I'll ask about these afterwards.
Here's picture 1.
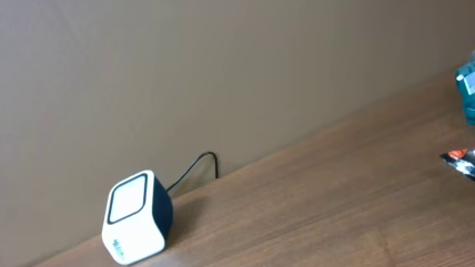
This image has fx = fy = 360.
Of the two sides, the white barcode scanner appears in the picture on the left.
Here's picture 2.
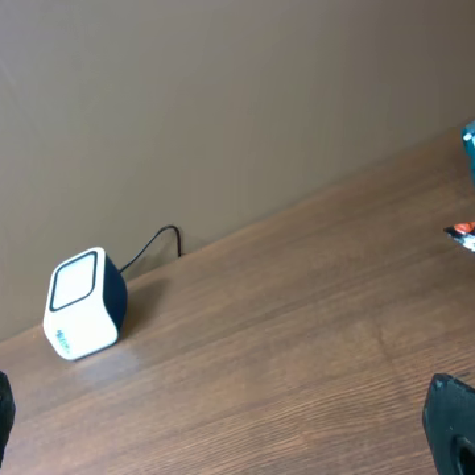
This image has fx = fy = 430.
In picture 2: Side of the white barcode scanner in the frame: left.
